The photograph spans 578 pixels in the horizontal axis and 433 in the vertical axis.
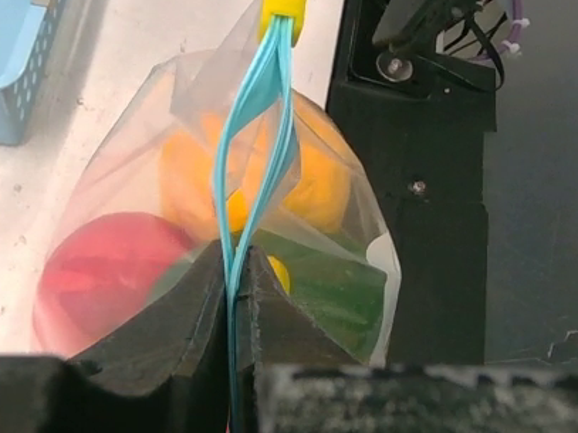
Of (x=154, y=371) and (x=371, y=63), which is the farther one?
(x=371, y=63)

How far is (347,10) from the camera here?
516 mm

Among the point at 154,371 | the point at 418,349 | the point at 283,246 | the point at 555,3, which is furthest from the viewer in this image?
the point at 555,3

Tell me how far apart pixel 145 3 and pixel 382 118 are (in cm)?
20.9

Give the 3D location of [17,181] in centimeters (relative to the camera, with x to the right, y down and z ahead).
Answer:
(-18.1, -2.4, 40.0)

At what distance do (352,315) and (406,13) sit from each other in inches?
3.55

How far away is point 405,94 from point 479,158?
76mm

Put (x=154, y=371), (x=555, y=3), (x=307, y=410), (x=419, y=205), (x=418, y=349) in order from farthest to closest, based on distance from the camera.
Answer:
(x=555, y=3)
(x=419, y=205)
(x=418, y=349)
(x=154, y=371)
(x=307, y=410)

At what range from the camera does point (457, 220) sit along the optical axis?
1.501 ft

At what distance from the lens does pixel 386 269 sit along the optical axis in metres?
0.201

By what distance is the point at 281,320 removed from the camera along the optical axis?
9.5 centimetres

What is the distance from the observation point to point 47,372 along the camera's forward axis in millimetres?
36

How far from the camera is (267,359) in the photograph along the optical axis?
0.262 feet

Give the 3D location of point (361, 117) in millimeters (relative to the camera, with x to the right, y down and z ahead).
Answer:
(56, -77, 476)

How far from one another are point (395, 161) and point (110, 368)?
409 millimetres

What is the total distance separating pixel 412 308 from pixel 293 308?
33.7 cm

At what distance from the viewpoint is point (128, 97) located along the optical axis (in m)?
0.442

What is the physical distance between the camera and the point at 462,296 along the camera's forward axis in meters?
0.436

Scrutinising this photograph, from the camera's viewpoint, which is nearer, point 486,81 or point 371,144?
point 371,144

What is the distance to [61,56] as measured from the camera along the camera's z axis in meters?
0.443

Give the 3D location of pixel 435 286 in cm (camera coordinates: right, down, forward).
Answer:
(10.1, 4.8, 43.4)

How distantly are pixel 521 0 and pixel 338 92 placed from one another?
22.0 cm

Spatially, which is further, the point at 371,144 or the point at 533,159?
the point at 533,159
